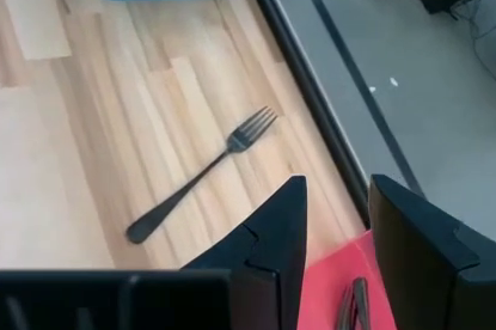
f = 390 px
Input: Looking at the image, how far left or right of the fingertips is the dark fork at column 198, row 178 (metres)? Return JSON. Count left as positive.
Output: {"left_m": 0.122}
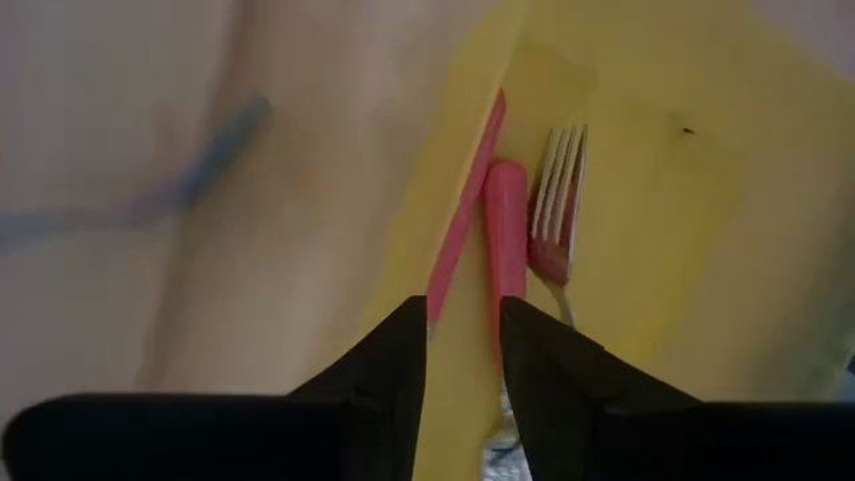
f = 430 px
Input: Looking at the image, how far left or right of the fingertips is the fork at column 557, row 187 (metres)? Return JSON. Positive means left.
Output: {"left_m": -0.046}
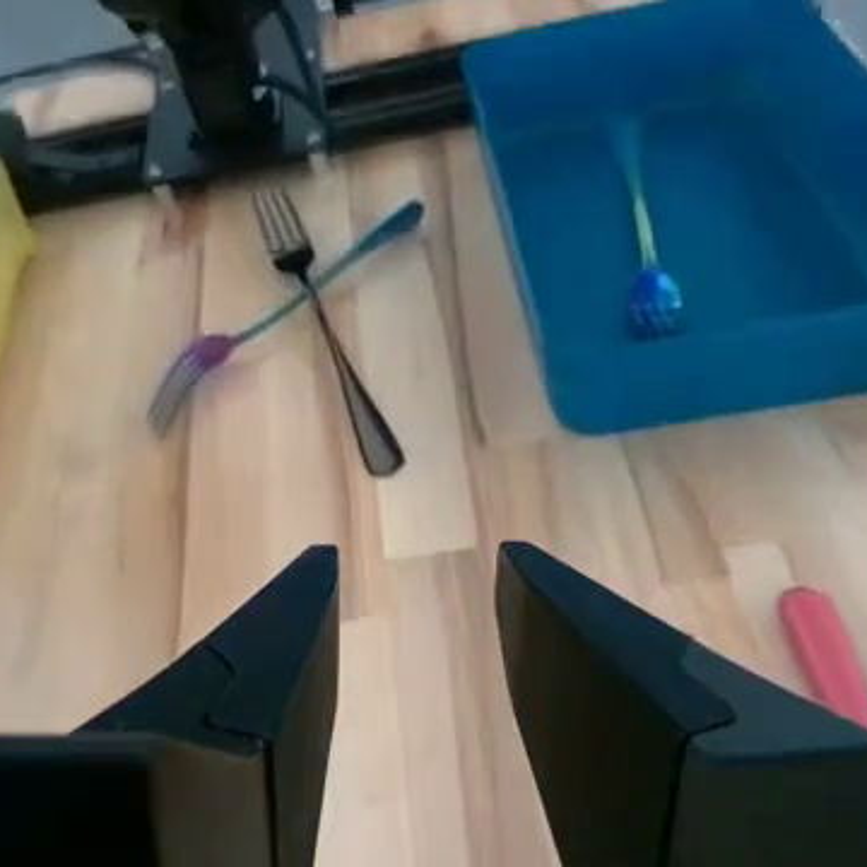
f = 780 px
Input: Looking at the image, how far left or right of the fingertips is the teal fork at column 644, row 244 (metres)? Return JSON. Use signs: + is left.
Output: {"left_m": -0.143}
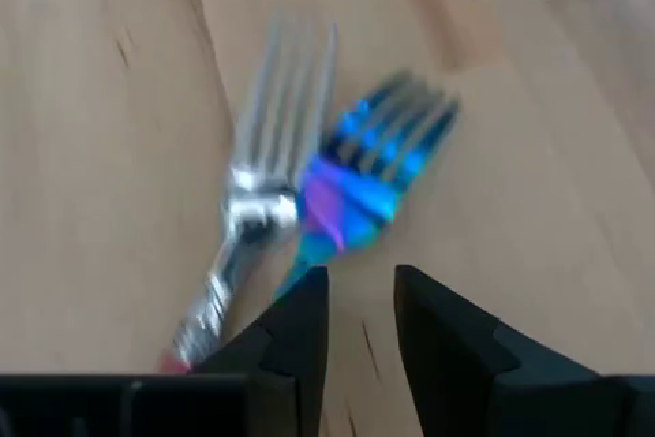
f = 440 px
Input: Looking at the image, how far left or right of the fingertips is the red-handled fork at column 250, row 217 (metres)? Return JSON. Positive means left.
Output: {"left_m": 0.031}
